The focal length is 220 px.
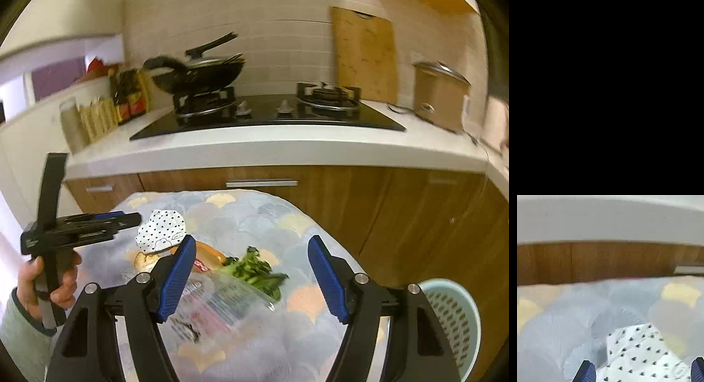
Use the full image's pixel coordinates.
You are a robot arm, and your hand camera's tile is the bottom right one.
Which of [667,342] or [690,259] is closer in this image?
[667,342]

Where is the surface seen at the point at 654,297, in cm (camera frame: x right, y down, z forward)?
(5.1, 1.0, 25.1)

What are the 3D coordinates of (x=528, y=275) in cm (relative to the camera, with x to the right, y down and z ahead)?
(-10.3, -1.7, 26.1)

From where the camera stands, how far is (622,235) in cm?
23.3

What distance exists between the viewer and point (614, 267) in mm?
281

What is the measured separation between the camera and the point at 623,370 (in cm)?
17.1

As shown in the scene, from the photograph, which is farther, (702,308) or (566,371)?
(702,308)

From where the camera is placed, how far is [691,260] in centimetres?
30.0

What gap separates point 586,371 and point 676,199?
21.3 centimetres

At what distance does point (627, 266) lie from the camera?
11.13 inches

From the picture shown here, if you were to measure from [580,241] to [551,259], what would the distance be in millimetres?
42

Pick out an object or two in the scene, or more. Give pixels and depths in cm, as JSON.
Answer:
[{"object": "patterned table cloth", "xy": [520, 345], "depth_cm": 18.2}]

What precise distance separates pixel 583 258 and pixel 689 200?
0.147 metres

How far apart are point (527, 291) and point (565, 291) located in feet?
0.142

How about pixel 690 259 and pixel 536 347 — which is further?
pixel 690 259

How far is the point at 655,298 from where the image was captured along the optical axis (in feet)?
0.820

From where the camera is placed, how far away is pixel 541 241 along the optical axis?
0.216 meters

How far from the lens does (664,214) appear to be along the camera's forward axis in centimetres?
22.4
